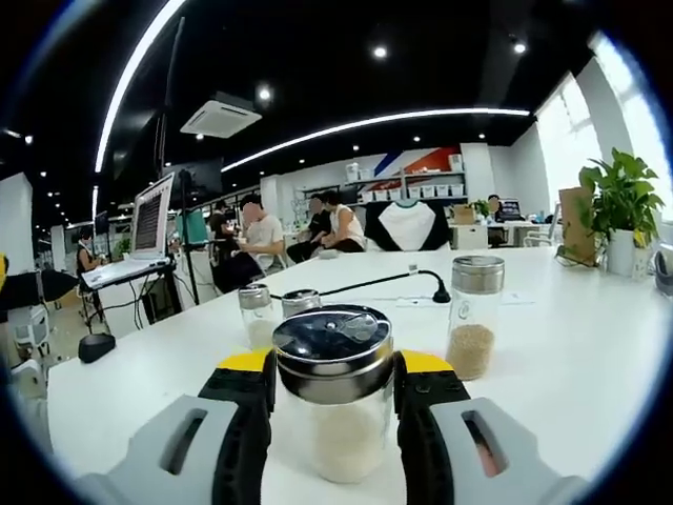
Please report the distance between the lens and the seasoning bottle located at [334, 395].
The seasoning bottle located at [334, 395] sits 7.4 centimetres from the camera.
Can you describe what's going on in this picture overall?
A gripper is closed around a glass jar with a shiny metal lid on a white table, with more jars standing nearby. Behind it is a busy open workspace with a laptop on a stand, shelves of containers and several people sitting around. The ceiling is black with bright strip lights and spotlights.
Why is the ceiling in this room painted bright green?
The ceiling is actually black, not bright green.
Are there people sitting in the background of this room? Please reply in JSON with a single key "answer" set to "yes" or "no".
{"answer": "yes"}
